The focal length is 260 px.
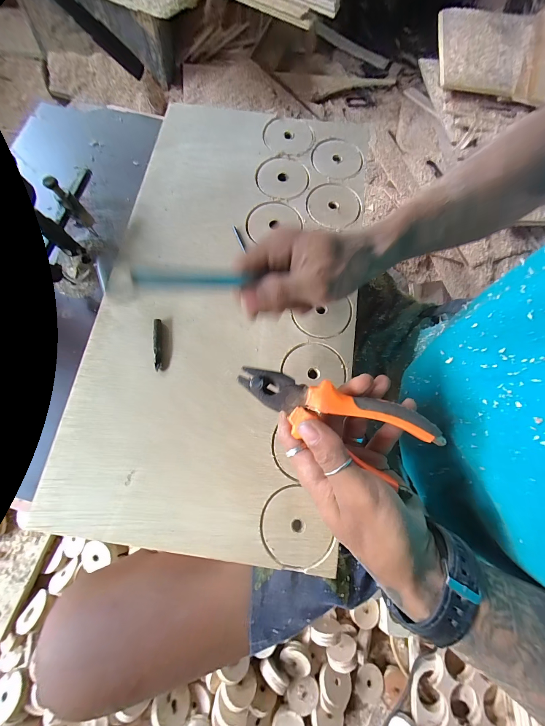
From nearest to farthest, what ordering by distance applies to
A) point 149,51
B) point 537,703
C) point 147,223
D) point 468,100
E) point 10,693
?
1. point 537,703
2. point 147,223
3. point 10,693
4. point 468,100
5. point 149,51

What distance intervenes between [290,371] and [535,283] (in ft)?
0.622

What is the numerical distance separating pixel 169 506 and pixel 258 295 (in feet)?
0.645

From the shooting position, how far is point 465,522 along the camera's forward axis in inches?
9.32

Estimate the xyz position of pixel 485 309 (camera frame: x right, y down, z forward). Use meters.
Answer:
(0.166, -0.042, 0.204)

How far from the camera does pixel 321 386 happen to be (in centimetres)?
18.7

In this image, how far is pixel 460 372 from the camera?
22.9 cm

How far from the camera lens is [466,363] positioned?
0.224 metres

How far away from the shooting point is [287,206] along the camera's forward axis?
0.318 metres

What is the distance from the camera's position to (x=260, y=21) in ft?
2.630

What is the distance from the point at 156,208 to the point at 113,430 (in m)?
0.262

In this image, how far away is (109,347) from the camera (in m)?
0.269

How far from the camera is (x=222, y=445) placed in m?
0.242

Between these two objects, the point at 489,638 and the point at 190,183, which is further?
the point at 190,183

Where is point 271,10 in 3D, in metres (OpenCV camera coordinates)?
(-0.002, -0.970, 0.721)

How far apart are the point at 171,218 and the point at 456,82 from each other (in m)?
0.839

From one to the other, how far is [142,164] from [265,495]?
441mm

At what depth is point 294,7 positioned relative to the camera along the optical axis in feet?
2.233

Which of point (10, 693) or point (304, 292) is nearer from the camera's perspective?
point (304, 292)

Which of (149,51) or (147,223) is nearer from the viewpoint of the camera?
(147,223)

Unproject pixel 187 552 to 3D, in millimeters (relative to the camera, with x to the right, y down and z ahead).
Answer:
(-73, 162, 224)

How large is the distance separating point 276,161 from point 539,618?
0.482 meters

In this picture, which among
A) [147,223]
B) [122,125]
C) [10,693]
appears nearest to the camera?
[147,223]
